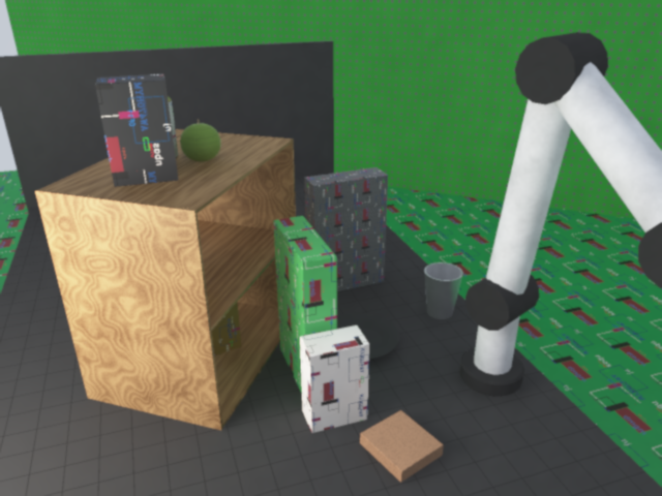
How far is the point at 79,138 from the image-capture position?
1.912m

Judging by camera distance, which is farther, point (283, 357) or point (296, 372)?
point (283, 357)

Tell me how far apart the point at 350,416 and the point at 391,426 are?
7.8 centimetres

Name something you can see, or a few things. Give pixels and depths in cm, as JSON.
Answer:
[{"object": "cup", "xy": [442, 289], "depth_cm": 127.8}, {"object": "box", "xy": [401, 445], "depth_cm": 94.5}]

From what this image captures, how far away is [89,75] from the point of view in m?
1.842

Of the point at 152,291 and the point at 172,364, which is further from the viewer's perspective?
the point at 172,364

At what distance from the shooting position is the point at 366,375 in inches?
38.88

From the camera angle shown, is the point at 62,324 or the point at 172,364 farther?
the point at 62,324

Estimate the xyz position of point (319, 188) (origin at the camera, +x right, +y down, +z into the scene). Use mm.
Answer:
(-27, -136, 1296)

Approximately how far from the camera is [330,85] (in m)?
2.115

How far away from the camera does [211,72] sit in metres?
1.960

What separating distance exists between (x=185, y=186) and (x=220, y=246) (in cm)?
29.0

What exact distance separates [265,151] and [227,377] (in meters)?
0.453

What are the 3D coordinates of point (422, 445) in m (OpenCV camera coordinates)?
(0.152, 0.329, 0.945)

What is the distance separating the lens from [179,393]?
3.293 ft

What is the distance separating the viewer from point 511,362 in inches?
43.34

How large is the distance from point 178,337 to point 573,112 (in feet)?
2.291

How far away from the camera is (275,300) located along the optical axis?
1.347 metres
